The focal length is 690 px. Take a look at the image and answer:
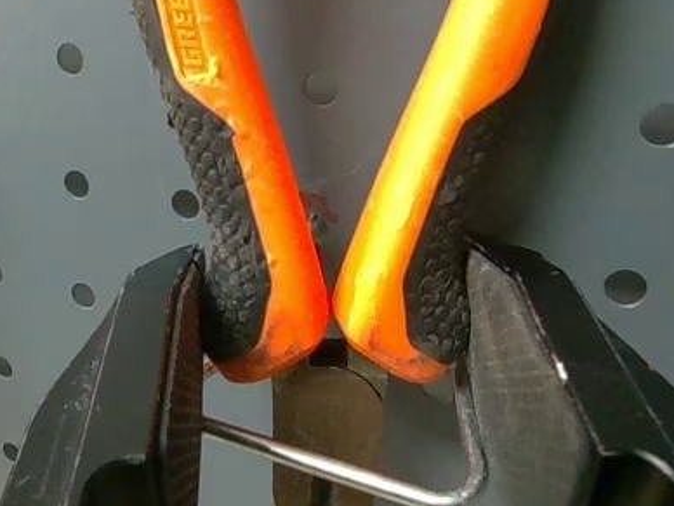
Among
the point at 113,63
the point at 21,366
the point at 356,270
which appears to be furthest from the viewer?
the point at 21,366

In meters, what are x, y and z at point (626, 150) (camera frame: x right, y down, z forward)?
(0.039, -0.014, 0.098)

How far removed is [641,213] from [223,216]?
58 millimetres

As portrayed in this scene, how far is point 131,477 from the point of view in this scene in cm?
6.3

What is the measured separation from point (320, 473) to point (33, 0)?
3.62 inches

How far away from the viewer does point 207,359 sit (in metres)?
0.095

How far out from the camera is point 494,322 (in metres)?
0.090

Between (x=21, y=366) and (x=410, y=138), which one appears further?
(x=21, y=366)

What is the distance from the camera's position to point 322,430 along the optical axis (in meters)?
0.100

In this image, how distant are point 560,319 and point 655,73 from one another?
0.122ft

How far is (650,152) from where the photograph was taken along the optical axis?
9.7 cm

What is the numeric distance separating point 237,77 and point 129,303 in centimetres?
3.0

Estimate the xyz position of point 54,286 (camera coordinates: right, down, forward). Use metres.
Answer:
(-0.057, 0.007, 0.136)

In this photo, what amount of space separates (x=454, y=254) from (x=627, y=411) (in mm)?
29

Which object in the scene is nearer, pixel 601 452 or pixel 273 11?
pixel 601 452

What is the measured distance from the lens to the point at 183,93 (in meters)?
0.080

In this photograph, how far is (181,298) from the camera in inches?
3.37

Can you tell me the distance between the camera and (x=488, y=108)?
8.4 centimetres

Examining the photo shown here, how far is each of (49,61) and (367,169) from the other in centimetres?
6.1

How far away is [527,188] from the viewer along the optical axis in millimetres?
101

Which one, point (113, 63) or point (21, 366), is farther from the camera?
point (21, 366)

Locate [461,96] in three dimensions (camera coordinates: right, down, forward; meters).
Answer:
(0.015, -0.019, 0.083)

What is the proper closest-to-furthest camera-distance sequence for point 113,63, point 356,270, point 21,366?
point 356,270 < point 113,63 < point 21,366
